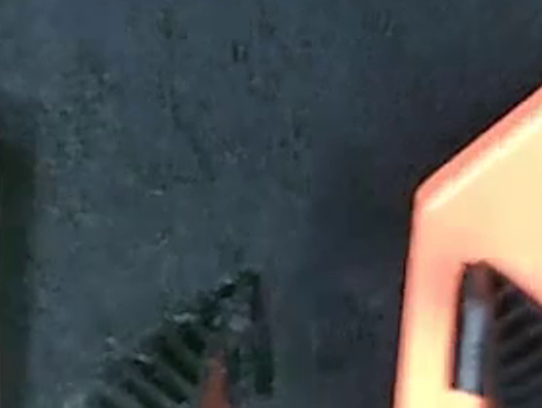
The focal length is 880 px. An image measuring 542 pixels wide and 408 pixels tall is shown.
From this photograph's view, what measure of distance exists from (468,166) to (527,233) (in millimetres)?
13

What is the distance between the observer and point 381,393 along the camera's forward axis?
0.141 meters

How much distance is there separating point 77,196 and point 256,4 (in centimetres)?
3.9

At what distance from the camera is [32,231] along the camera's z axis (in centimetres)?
13.5

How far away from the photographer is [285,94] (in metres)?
0.124

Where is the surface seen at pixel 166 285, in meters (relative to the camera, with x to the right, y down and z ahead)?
(-0.016, 0.012, 0.136)

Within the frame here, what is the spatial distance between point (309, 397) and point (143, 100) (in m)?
0.054

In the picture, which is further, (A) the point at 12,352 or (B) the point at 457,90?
(A) the point at 12,352

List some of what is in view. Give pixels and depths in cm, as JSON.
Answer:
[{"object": "orange parallelogram", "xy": [529, 204], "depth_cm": 12.0}]

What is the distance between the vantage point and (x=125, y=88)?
0.411 feet

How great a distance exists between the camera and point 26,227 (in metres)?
0.135

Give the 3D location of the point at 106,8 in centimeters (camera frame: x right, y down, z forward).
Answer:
(-2.2, -2.6, 12.1)

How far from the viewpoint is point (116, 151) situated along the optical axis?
0.129 m

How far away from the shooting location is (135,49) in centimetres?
12.3

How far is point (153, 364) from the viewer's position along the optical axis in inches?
4.32

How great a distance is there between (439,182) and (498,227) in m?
0.010
